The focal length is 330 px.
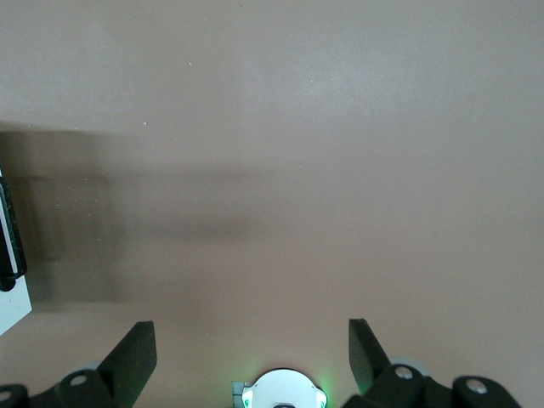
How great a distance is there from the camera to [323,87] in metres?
0.575

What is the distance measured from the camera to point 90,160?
2.045 feet

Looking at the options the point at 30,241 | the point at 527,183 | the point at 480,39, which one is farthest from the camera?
the point at 30,241

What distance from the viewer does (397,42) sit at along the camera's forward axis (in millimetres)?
553

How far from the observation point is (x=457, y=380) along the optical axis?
0.098 m

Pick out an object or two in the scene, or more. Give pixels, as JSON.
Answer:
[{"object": "black wire loop handle", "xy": [9, 241]}]

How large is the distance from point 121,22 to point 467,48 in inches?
23.33

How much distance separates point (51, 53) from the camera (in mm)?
579

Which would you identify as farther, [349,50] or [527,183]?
[527,183]

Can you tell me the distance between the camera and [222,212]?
2.097ft

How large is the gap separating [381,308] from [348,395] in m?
0.229

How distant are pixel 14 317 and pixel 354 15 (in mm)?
766

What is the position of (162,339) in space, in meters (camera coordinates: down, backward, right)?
(0.294, -0.716, -0.244)

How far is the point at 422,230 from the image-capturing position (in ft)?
2.077

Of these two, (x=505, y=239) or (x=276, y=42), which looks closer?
(x=276, y=42)

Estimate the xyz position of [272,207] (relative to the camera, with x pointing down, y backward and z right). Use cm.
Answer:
(0.5, -63.3, -0.3)

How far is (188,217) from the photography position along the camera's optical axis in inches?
25.36

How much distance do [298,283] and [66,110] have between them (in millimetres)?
552
